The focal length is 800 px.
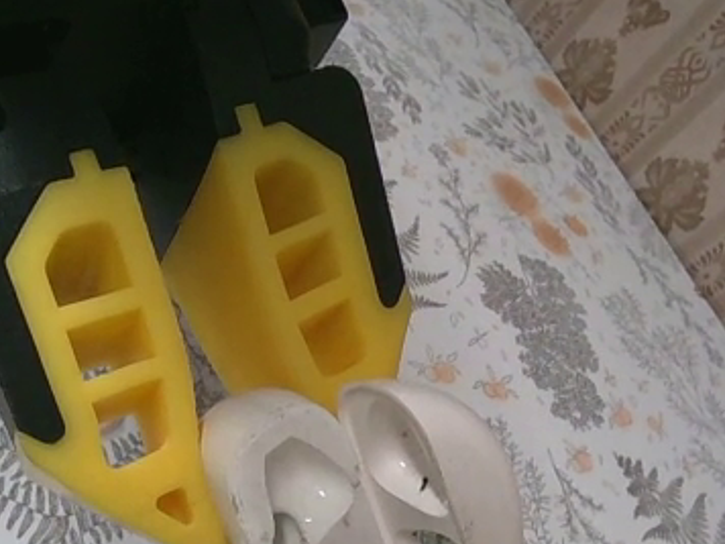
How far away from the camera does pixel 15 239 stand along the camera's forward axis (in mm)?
101

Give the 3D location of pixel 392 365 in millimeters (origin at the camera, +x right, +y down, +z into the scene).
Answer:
(5, 15, 131)

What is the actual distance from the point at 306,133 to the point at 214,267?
28mm

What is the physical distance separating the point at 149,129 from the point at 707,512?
1.471ft

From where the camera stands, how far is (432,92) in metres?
0.618

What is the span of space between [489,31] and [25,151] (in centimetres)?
68.8

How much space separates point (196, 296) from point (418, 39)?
0.554 metres

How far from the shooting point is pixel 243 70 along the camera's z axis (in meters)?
0.117

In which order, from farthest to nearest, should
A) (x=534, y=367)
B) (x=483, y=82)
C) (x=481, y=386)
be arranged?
(x=483, y=82) > (x=534, y=367) > (x=481, y=386)

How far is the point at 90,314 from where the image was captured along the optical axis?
0.347 feet

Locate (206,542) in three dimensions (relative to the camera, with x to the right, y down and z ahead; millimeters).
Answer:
(-23, 40, 114)

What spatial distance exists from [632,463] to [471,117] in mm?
289

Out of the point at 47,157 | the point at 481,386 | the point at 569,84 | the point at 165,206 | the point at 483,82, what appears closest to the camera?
the point at 47,157

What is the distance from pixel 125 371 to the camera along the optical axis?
0.109 m

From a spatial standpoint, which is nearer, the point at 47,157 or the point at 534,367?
the point at 47,157

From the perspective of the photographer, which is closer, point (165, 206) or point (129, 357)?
point (129, 357)

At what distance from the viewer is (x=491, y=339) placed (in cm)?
47.2

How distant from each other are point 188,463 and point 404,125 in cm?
47.7

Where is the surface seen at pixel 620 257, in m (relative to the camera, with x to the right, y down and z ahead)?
(0.192, -0.010, 0.607)

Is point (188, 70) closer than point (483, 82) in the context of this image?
Yes

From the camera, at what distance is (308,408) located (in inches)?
4.47

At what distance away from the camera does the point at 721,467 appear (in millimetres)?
511

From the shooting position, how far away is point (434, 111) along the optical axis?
602mm
